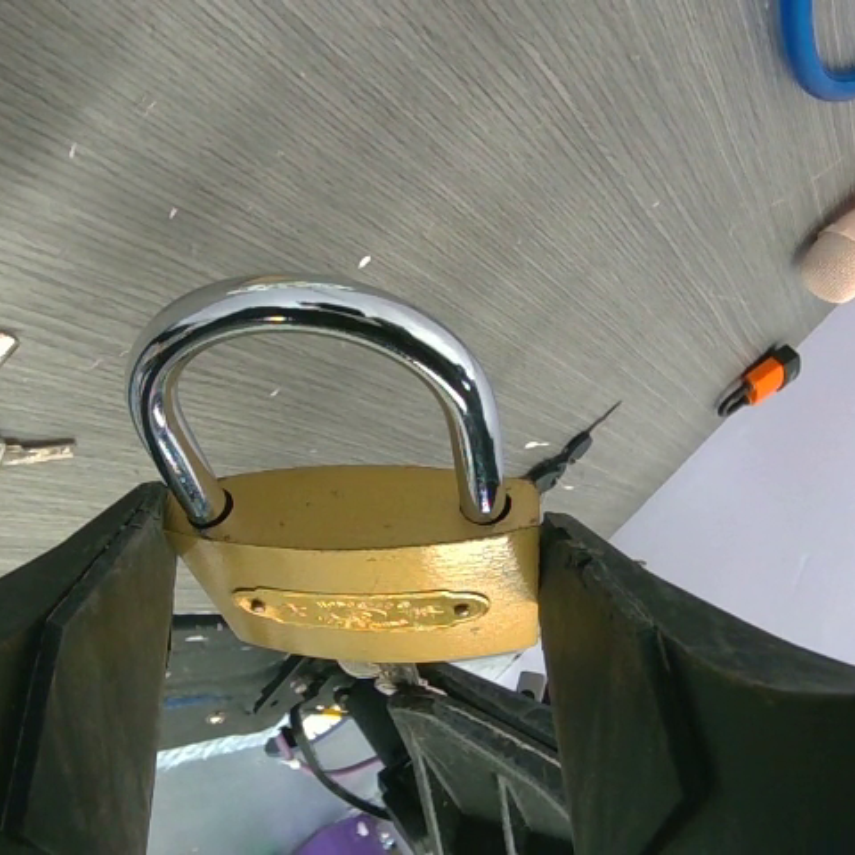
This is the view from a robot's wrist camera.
### Which side border of the image, left or right, has less space between it and the shackle at (x=255, y=303)?
left

### Suppose two copies of the shackle at (x=255, y=303) slid sideways at the same speed in opposite directions. Which way, right or left, is the one that exits the photo first going?
left

